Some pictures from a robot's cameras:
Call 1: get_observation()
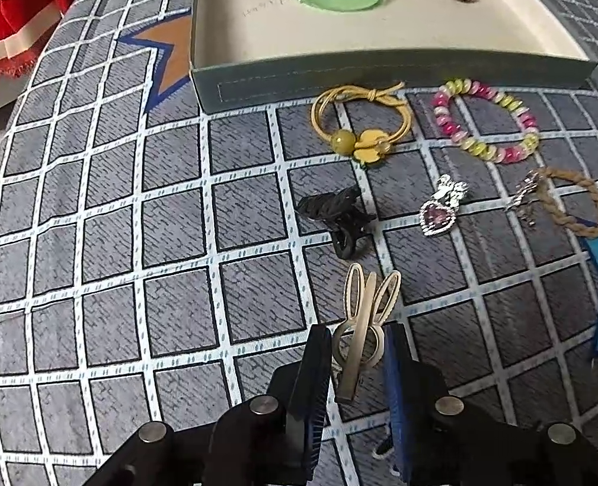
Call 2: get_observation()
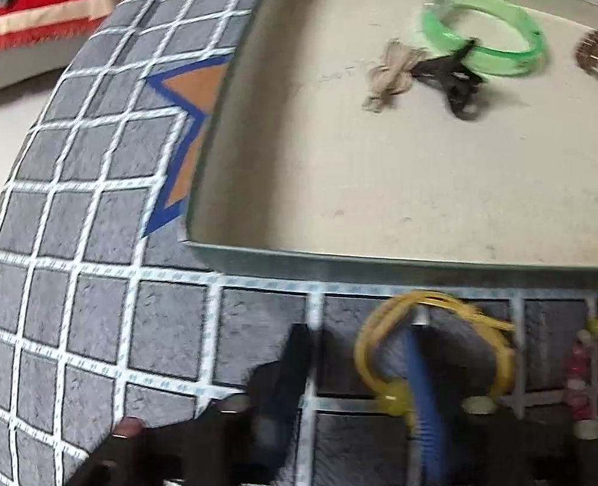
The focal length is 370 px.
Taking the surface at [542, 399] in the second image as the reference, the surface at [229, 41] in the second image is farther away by 80 mm.
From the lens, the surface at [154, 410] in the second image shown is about 117 mm away.
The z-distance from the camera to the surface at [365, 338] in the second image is 117 mm.
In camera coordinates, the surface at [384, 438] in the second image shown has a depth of 105 mm.
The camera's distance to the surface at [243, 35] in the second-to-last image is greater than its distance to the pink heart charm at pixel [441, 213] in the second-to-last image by 54 mm.
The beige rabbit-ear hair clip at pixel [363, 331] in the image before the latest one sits 125 mm from the camera.
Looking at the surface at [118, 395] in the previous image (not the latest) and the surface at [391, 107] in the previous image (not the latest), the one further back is the surface at [391, 107] in the previous image (not the latest).
